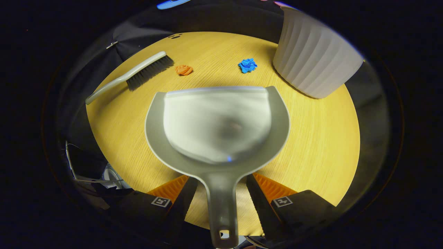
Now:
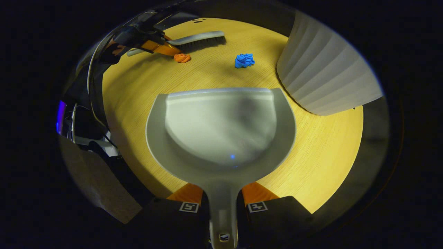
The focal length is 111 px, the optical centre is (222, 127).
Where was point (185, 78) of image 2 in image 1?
hidden
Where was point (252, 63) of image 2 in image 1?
[255, 66]
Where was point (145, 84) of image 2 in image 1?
[146, 103]
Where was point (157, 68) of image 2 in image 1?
[155, 84]
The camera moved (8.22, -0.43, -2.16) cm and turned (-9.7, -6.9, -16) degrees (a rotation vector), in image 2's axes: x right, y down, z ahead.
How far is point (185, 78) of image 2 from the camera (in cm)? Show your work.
Same point in image 1: hidden, so can't triangulate
Depth by eye ≈ 20.9 cm
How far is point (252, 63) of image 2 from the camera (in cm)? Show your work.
Same point in image 1: (255, 66)
Lens distortion: too large to triangulate
Depth by eye ≈ 19.8 cm
